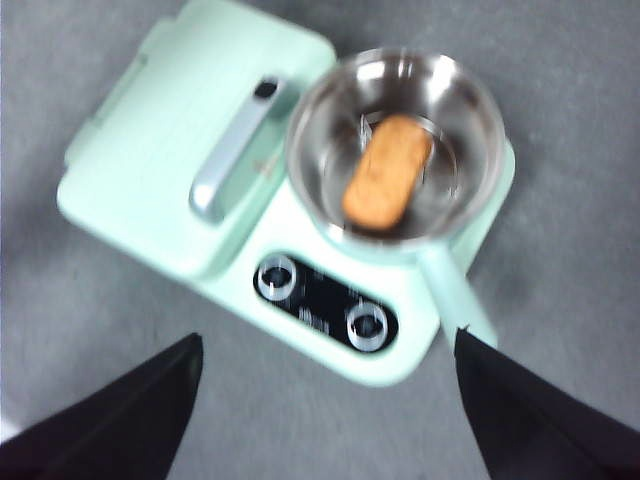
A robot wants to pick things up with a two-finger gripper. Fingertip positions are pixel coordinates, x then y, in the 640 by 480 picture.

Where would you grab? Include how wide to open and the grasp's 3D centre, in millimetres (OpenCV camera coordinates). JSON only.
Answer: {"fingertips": [[253, 261], [306, 295]], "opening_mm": 55, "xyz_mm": [-42, 34, 388]}

